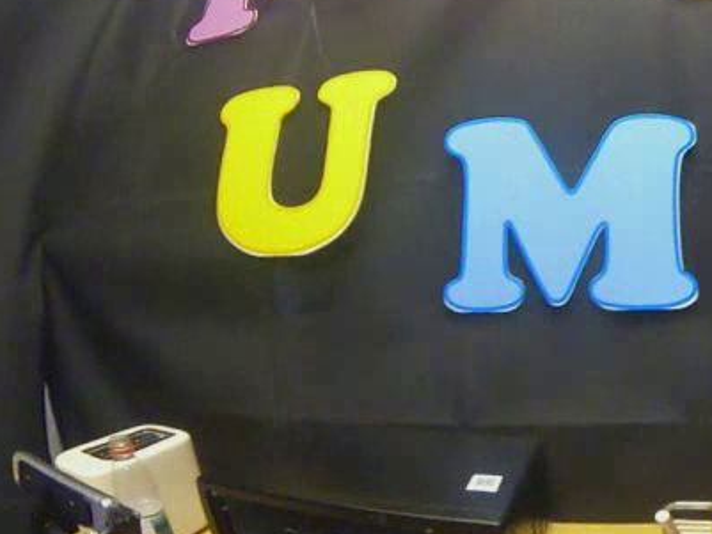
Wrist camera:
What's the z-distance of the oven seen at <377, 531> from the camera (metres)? That's 0.469 m.
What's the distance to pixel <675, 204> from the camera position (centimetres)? 61.8 cm or so.
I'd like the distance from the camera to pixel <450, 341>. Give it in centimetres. Around 73.0 cm.
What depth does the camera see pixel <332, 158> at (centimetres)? Depth: 82.0 cm.
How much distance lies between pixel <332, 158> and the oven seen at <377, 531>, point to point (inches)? Approximately 22.0 in.
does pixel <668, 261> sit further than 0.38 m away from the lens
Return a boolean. True
